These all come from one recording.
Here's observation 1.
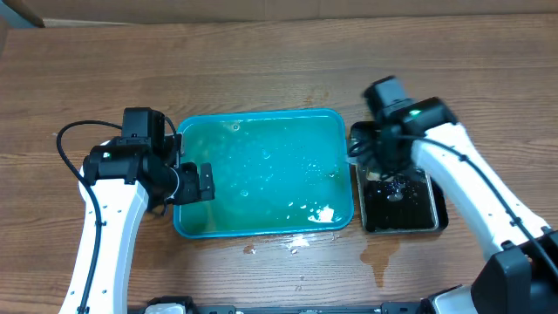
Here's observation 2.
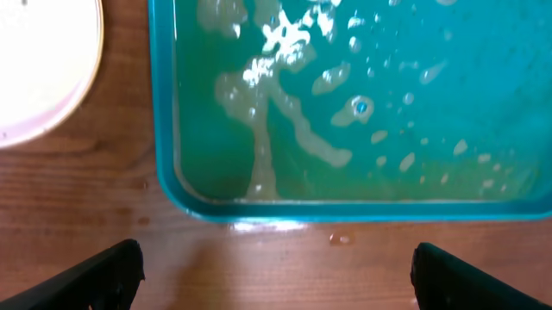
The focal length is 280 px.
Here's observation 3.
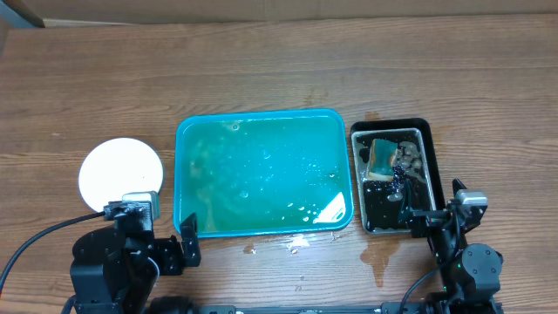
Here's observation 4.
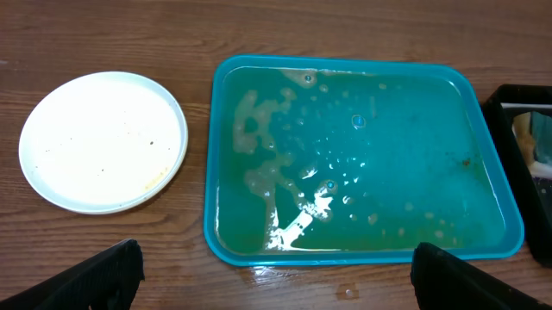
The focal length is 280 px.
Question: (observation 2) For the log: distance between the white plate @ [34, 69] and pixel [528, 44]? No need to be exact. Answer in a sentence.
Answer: The straight-line distance between the white plate @ [34, 69] and pixel [528, 44] is 38 centimetres.

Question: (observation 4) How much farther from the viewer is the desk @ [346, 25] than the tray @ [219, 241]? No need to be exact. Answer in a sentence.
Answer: Along the optical axis, the desk @ [346, 25] lies beyond the tray @ [219, 241] by 17 centimetres.

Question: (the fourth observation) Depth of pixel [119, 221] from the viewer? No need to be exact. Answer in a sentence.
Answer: The camera sees pixel [119, 221] at a depth of 33 centimetres.

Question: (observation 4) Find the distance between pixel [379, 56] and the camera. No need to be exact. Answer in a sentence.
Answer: Pixel [379, 56] is at a depth of 48 centimetres.

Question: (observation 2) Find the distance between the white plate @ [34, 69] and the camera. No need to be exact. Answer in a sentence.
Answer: The distance from the camera to the white plate @ [34, 69] is 18 centimetres.

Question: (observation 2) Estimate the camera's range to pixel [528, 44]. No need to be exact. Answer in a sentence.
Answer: The image puts pixel [528, 44] at a depth of 24 centimetres.

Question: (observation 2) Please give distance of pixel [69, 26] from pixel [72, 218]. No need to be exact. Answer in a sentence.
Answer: As the crow flies, pixel [69, 26] to pixel [72, 218] is 15 centimetres.

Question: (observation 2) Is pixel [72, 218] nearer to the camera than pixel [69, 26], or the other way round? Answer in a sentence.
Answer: Between pixel [69, 26] and pixel [72, 218], the one that comes first in depth is pixel [69, 26].

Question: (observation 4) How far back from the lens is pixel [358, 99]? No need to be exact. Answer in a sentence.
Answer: Pixel [358, 99] has a depth from the camera of 43 centimetres.

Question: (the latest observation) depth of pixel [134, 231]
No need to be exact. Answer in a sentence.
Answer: The camera sees pixel [134, 231] at a depth of 33 centimetres.

